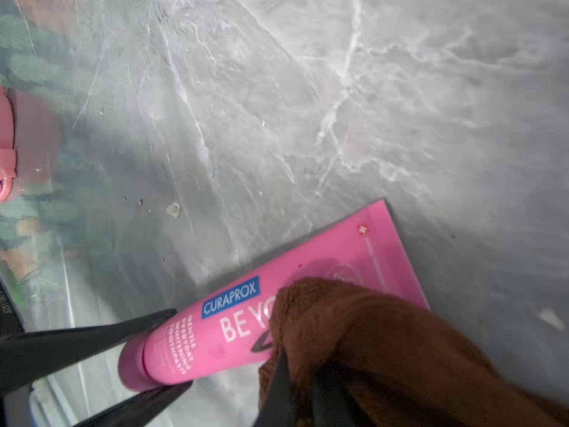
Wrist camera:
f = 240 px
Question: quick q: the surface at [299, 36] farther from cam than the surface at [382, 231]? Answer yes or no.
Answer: yes

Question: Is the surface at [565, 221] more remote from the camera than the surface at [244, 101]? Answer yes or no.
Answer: no

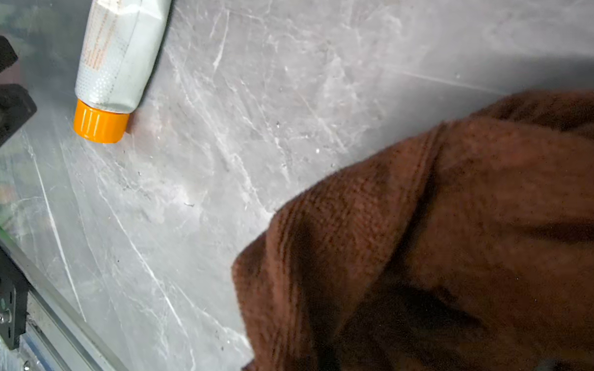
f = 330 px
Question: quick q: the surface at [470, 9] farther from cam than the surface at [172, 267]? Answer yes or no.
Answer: no

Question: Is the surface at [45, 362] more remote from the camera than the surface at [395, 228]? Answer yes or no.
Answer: yes

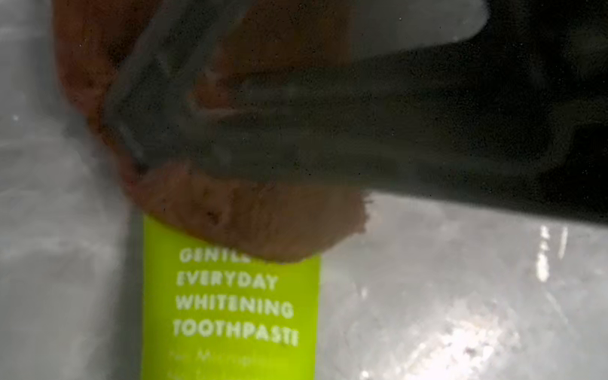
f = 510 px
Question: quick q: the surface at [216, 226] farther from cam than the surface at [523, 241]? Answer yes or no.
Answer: no

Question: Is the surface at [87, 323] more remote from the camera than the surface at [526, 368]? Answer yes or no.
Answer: no

